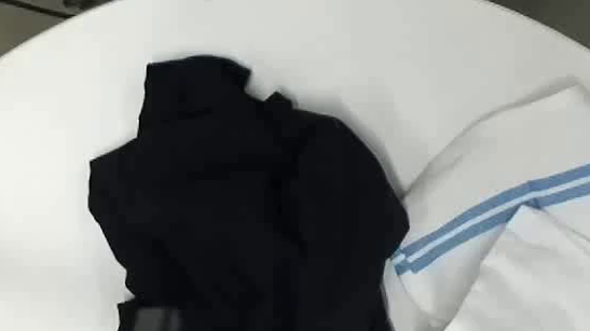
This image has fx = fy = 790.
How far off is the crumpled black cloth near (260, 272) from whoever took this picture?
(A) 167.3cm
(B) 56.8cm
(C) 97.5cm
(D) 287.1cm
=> B
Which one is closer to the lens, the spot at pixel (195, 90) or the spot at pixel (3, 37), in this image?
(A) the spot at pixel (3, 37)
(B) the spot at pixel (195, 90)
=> B
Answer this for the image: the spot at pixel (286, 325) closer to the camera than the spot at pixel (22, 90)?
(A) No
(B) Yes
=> B
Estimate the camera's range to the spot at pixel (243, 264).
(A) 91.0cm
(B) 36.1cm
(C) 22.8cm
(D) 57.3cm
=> D
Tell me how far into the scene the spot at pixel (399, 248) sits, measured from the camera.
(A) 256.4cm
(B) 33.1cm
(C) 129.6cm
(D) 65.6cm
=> D
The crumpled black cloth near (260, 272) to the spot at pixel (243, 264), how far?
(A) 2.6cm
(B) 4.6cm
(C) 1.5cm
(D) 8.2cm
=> C
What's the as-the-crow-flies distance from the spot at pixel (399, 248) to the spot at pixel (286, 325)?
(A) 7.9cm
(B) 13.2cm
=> B
